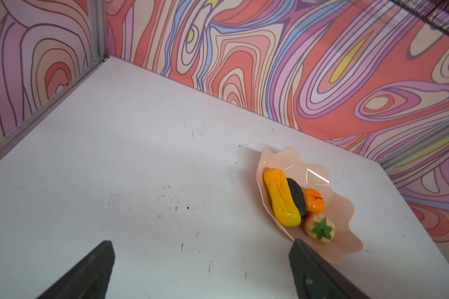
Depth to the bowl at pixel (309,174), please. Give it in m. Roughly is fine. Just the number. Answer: 0.47
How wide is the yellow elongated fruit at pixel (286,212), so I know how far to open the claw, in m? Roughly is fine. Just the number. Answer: 0.04
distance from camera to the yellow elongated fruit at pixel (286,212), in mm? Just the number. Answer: 357
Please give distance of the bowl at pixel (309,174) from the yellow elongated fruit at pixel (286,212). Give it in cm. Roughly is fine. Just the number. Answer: 17
